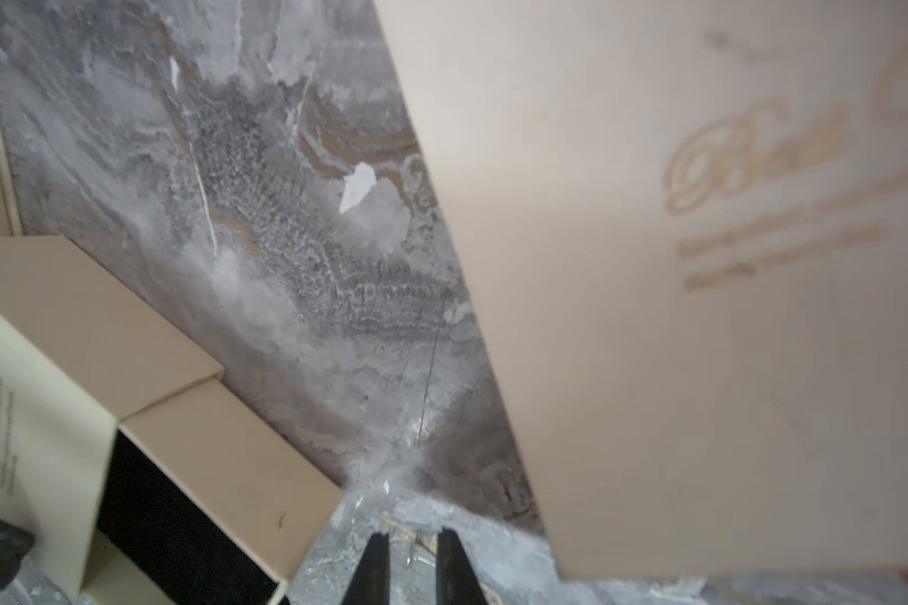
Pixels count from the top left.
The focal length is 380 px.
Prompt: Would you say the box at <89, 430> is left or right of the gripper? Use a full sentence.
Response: With respect to the fingers, the box at <89, 430> is located on the left.

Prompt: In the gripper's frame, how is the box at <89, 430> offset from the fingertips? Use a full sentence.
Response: It's 8.3 cm to the left, 2.4 cm up and 1.4 cm forward in the gripper's frame.

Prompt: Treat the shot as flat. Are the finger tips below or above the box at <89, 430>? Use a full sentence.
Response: In the shot, the finger tips are below the box at <89, 430>.

